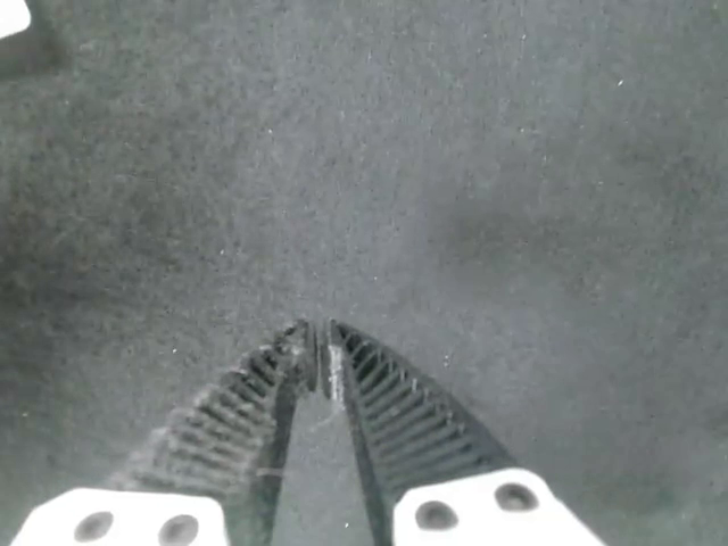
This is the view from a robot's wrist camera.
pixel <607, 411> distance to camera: 198mm
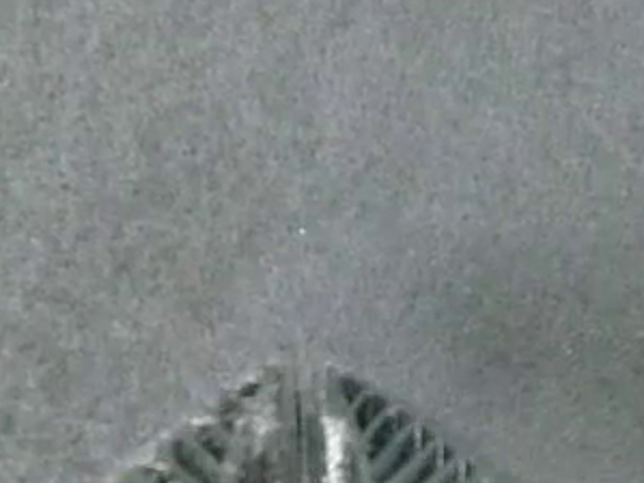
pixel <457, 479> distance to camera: 105mm
